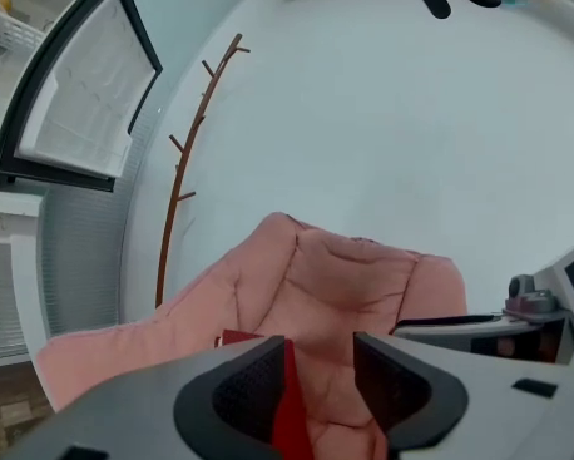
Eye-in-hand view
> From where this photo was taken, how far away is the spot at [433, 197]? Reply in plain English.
The range from the camera to the spot at [433, 197] is 0.499 m.
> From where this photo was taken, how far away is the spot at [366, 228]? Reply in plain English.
The range from the camera to the spot at [366, 228] is 0.589 m.
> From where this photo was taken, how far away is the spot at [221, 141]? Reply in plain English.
The range from the camera to the spot at [221, 141] is 0.973 m.
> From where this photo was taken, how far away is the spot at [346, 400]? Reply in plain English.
The range from the camera to the spot at [346, 400] is 0.306 m.
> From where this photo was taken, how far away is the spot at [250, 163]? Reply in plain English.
The range from the camera to the spot at [250, 163] is 0.854 m.
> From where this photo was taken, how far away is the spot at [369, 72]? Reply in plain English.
The range from the camera to the spot at [369, 72] is 0.650 m.
